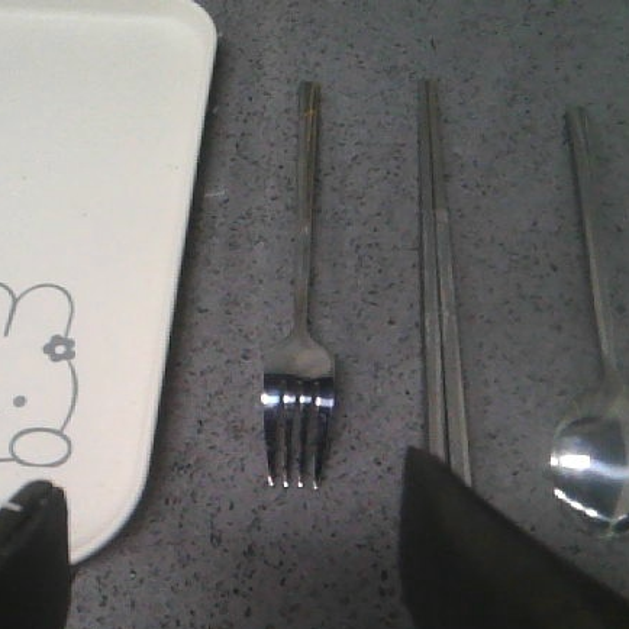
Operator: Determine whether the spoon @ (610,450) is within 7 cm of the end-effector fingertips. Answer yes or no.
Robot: No.
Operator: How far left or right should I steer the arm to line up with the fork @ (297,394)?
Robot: Right by 2.1 cm.
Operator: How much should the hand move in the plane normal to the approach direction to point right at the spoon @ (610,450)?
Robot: Right by 12.1 cm, then down by 4.7 cm.
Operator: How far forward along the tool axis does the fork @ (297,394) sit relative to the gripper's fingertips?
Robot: 12.4 cm.
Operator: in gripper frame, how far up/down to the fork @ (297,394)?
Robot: Down by 3.6 cm.
